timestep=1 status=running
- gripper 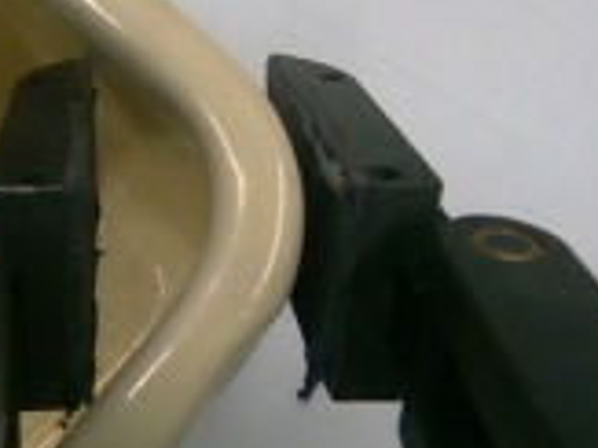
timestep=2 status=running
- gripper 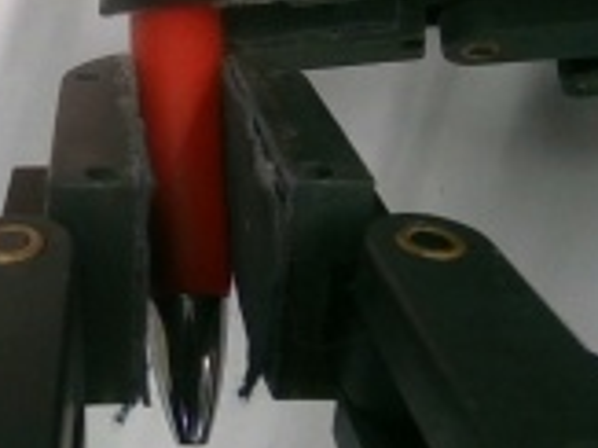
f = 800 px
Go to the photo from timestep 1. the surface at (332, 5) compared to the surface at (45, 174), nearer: the surface at (45, 174)
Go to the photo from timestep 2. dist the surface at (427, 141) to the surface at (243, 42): 6.5 cm
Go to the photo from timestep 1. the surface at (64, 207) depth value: 7.6 cm
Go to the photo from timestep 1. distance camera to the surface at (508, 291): 7.7 cm
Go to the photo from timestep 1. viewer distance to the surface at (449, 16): 18.9 cm
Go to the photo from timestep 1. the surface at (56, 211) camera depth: 7.6 cm
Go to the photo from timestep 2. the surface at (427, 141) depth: 16.0 cm
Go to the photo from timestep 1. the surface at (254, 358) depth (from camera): 17.2 cm
